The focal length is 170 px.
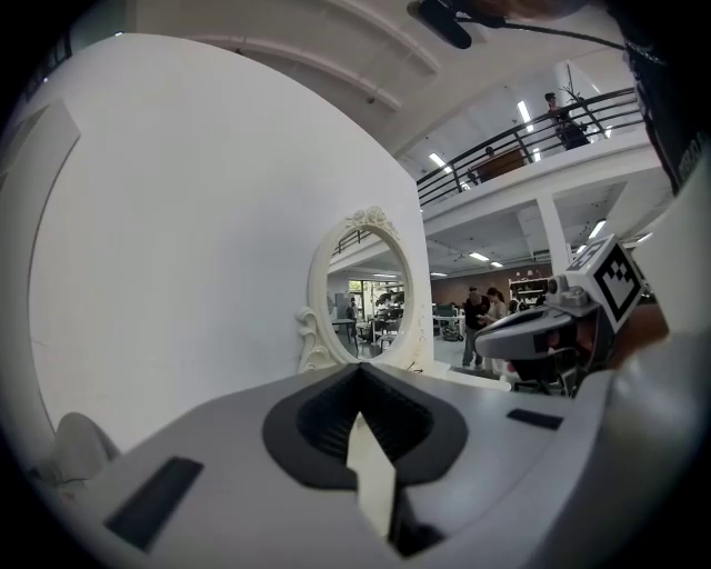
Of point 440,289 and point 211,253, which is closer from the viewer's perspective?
point 211,253

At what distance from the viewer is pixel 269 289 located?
0.500m

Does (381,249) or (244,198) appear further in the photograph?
(381,249)

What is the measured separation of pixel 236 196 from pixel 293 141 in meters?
0.375

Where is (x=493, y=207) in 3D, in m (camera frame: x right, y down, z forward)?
(2.125, -1.169, 2.010)

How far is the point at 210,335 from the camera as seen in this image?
38.9 centimetres

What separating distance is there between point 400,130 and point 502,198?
128.98 inches

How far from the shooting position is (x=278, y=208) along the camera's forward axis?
533 mm

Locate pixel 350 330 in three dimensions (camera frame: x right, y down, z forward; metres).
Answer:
(-0.018, 0.188, 0.652)

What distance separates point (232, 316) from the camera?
432mm

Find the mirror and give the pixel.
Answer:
(366, 295)

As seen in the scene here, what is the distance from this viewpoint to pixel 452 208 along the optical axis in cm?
266.6

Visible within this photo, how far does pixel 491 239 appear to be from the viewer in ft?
11.677

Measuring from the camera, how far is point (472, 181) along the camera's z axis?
253.2 centimetres

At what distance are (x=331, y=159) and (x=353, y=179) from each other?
143 mm

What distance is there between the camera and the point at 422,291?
87.7cm

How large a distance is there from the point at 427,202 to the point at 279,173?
12.235 ft

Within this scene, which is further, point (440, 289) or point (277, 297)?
point (440, 289)
